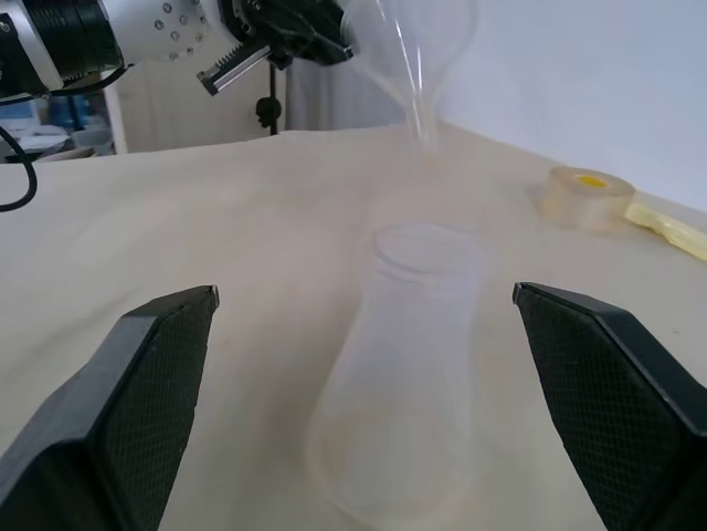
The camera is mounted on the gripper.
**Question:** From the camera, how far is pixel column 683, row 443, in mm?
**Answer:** 55

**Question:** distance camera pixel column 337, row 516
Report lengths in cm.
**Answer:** 19.8

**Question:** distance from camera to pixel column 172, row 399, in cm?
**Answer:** 7.5

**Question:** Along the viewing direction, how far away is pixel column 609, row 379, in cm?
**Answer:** 6.8

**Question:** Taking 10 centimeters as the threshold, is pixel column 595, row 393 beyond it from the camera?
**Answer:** no

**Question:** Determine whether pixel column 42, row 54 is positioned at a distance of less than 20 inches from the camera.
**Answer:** yes

